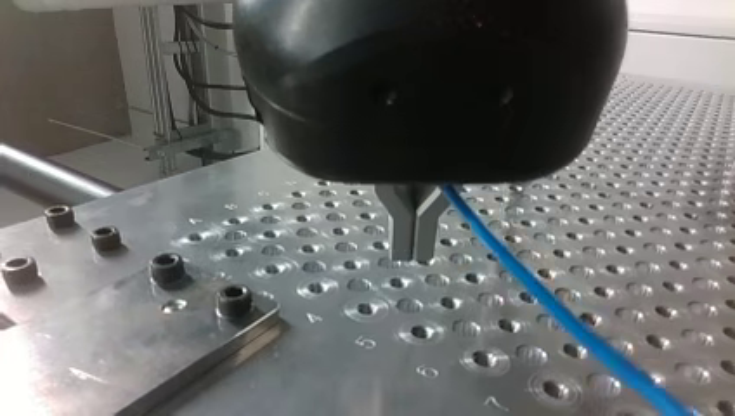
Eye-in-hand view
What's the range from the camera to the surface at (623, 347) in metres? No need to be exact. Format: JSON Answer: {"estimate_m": 0.16}
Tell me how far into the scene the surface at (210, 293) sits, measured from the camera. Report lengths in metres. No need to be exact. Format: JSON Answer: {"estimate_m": 0.16}
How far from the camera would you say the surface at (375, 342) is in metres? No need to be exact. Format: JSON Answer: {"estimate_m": 0.15}
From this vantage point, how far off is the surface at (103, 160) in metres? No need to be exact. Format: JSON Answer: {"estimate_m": 2.22}
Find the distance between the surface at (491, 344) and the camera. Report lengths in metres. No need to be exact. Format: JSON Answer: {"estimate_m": 0.16}
